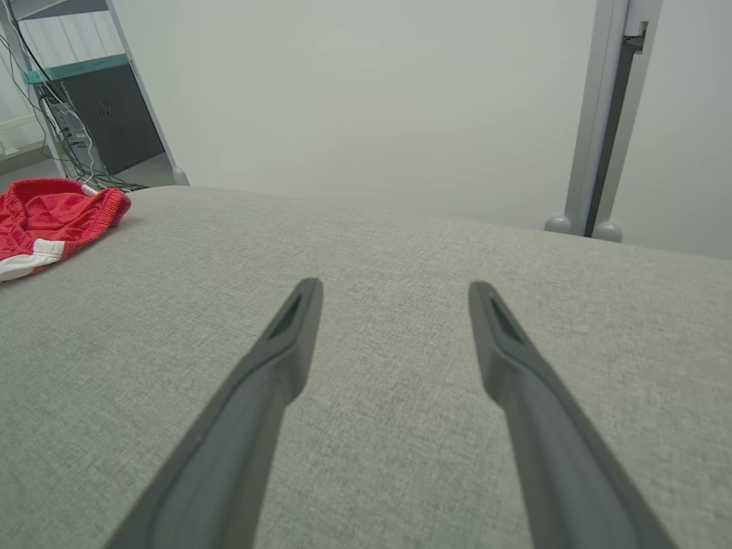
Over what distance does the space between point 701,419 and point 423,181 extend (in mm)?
564

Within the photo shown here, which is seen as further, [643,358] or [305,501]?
[643,358]

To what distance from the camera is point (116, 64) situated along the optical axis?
5.988 feet

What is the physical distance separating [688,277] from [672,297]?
0.118ft

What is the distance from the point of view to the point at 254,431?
6.6cm

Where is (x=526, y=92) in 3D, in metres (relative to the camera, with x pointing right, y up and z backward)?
(0.221, 0.253, -0.490)

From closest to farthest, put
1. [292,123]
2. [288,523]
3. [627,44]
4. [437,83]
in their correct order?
[288,523] < [627,44] < [437,83] < [292,123]

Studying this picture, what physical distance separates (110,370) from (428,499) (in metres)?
0.19

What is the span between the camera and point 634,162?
0.46 meters

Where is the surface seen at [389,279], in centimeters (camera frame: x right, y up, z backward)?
(1.7, -0.3, -26.3)

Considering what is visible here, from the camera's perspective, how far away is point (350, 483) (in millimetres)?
148

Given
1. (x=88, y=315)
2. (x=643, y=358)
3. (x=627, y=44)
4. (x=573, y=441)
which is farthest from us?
(x=627, y=44)

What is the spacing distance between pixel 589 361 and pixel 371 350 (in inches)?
4.42

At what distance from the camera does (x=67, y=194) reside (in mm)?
427

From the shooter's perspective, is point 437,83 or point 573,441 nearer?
point 573,441

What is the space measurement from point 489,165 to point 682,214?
275 millimetres

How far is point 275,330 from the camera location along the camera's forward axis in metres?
0.09

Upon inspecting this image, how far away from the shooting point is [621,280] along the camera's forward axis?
0.23m

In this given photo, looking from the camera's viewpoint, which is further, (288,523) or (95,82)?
(95,82)

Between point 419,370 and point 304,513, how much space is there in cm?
8.0

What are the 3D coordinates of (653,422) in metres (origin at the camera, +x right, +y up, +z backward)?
(0.121, -0.063, -0.144)

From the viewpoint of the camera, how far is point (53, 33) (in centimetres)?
233.3

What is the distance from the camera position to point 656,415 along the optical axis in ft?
0.48
